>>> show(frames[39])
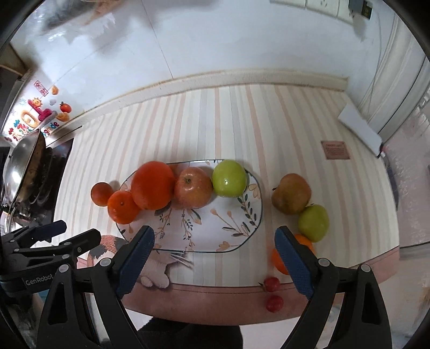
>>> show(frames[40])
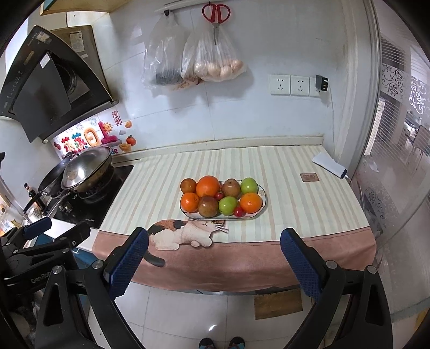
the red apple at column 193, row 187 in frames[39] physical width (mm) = 59
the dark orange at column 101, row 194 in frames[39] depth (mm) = 289
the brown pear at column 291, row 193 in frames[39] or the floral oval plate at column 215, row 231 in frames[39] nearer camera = brown pear
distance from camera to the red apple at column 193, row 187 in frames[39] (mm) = 237
